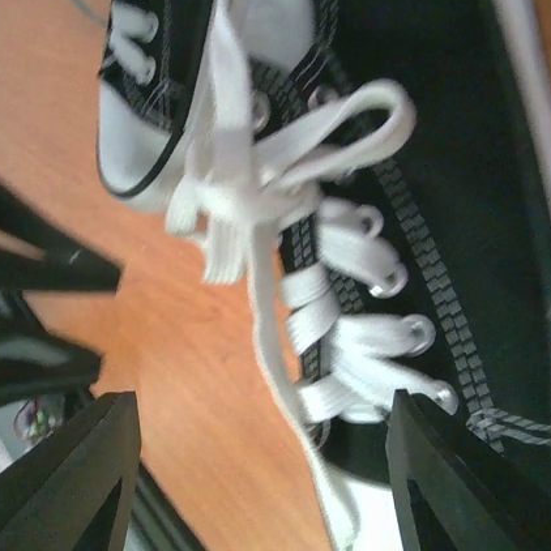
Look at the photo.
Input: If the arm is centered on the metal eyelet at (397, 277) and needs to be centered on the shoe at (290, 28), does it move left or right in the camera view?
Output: Left.
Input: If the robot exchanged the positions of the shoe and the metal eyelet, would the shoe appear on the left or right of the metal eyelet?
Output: Right.
